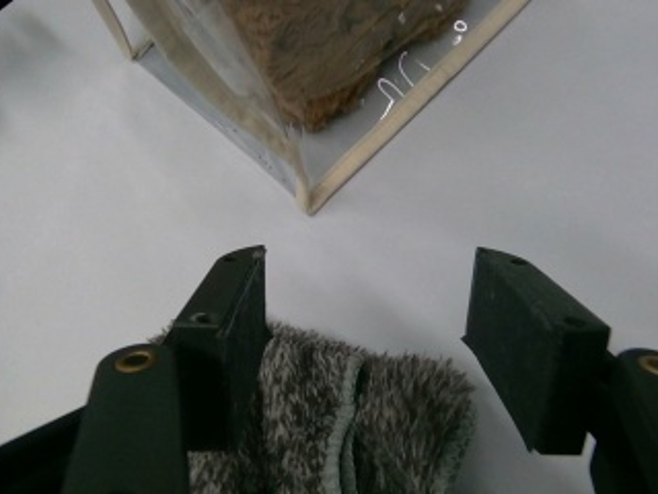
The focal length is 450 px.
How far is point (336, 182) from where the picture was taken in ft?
0.73

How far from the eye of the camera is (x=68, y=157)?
31.7 centimetres

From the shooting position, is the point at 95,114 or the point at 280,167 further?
the point at 95,114

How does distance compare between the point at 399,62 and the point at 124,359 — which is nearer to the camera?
the point at 124,359

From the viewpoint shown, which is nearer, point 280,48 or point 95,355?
point 280,48

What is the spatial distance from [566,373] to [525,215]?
0.400 feet

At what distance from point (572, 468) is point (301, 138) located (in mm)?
189

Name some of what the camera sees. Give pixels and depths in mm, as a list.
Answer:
- shaggy brown plush toy (332, 48): 200 mm
- fuzzy grey knitted cloth (342, 422): 152 mm

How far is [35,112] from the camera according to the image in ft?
1.21

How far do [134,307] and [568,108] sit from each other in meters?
0.23

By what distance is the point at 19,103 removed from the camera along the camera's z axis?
0.39 metres

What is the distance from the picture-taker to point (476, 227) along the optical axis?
18.5cm

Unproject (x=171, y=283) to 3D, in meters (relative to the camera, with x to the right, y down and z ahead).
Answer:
(-0.080, 0.018, 0.227)

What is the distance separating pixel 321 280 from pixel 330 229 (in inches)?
1.04

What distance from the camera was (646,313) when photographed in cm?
14.8

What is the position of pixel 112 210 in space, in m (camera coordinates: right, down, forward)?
(-0.133, -0.022, 0.272)

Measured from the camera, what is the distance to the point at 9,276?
275mm

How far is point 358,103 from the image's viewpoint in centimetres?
24.0
